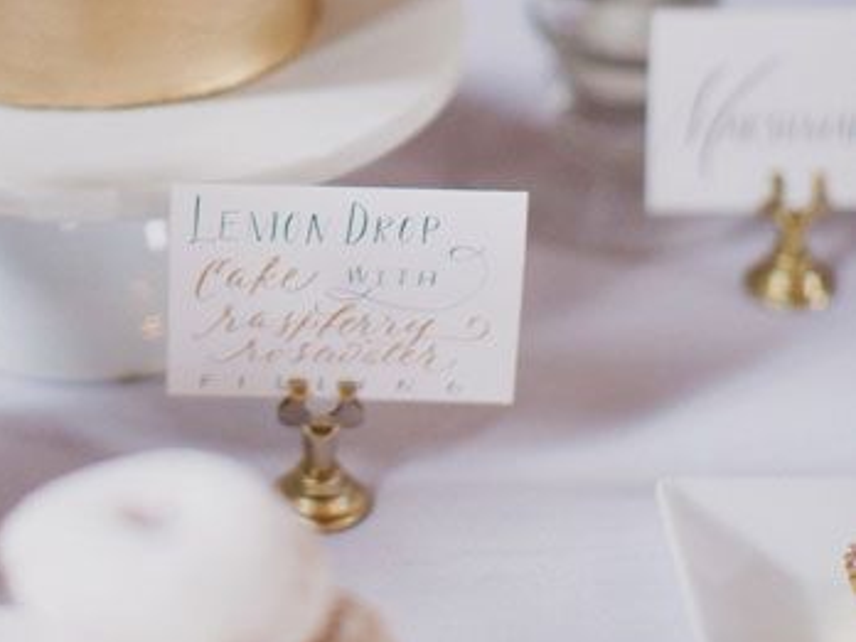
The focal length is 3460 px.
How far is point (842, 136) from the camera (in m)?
1.052
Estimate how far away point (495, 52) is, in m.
1.202
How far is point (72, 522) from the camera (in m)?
0.787
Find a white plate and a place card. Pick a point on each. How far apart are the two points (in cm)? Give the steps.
White plate: pixel (170, 141), depth ≈ 96.9 cm
Place card: pixel (345, 291), depth ≈ 94.0 cm
Offset across the image ≈ 6.1 cm
Depth offset = 96.9 - 94.0 = 2.9 cm
Straight-line distance = sqrt(offset across the image^2 + depth offset^2) = sqrt(6.1^2 + 2.9^2) = 6.8 cm
